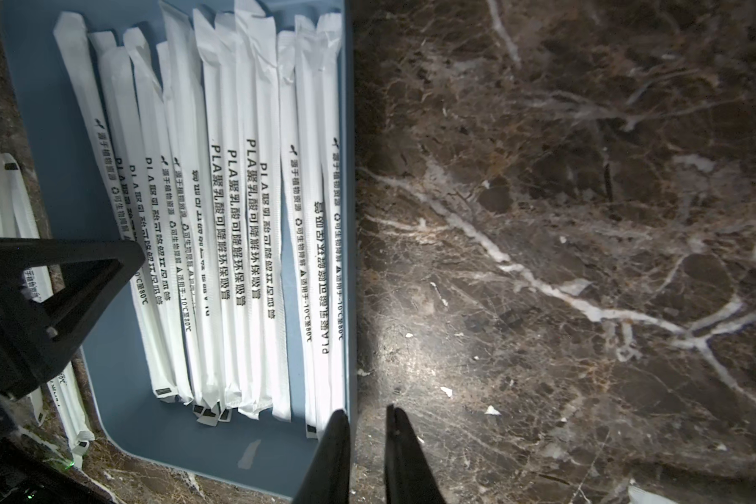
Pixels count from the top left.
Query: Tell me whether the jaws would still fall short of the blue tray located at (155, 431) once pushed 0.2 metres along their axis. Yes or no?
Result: No.
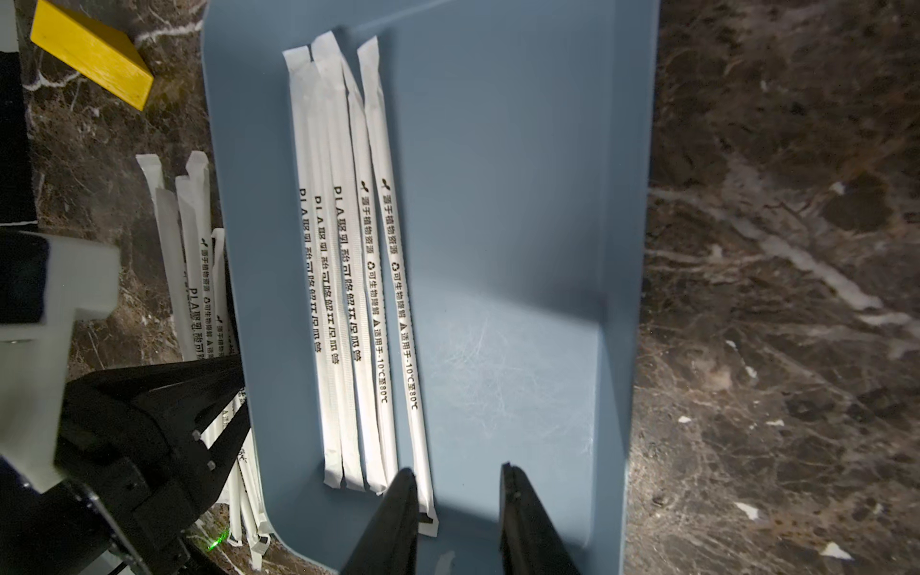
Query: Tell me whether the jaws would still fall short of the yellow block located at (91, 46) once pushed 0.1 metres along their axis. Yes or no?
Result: Yes.
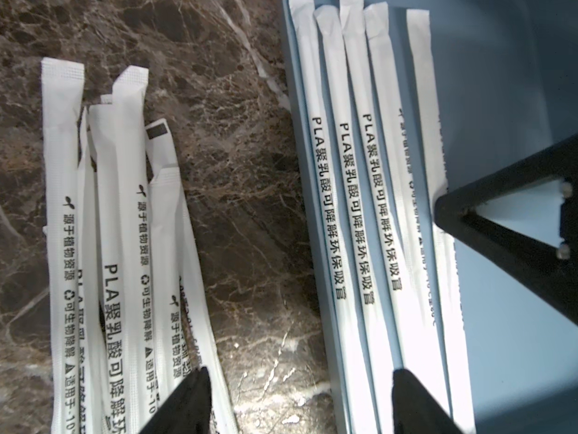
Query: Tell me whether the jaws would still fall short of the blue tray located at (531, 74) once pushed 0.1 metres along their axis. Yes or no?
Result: Yes.
